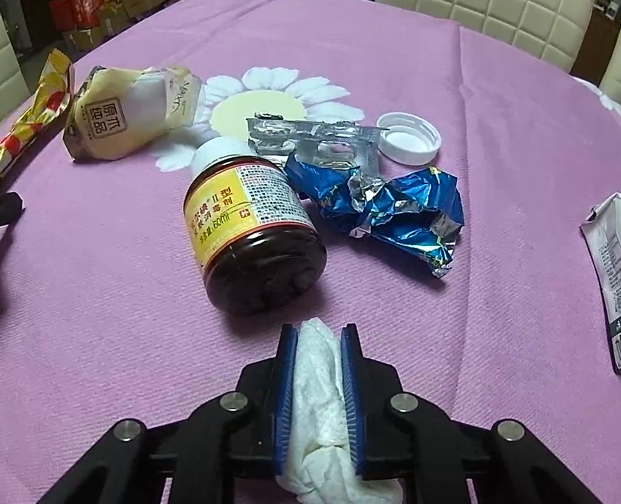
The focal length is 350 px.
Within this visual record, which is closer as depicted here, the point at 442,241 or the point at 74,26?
the point at 442,241

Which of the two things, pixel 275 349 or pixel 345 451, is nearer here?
pixel 345 451

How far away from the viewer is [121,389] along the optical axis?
0.11 m

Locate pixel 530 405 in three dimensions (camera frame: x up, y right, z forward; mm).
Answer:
(-65, 93, 115)

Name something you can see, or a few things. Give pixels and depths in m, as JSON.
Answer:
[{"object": "white cap", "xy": [407, 136], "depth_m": 0.198}, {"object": "blister pack", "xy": [320, 142], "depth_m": 0.183}, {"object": "crumpled white tissue", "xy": [326, 411], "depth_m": 0.090}, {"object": "bench", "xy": [95, 344], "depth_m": 0.119}, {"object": "crushed blue foil wrapper", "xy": [388, 209], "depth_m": 0.136}, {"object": "brown medicine bottle", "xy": [253, 231], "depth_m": 0.102}]

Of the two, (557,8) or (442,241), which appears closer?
(442,241)

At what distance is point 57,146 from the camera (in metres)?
0.19

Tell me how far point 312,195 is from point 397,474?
0.333 feet

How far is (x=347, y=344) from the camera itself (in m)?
0.10

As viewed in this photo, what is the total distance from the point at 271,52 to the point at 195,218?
0.716ft

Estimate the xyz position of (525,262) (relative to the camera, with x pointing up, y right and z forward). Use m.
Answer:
(-0.006, 0.112, 0.157)

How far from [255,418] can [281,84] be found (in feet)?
0.73

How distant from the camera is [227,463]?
6.1cm

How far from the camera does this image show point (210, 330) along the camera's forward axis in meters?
0.13

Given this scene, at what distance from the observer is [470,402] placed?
0.383 feet

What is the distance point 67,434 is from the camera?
0.316ft

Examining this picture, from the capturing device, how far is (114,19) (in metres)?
1.56

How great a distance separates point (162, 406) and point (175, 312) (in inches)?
1.51
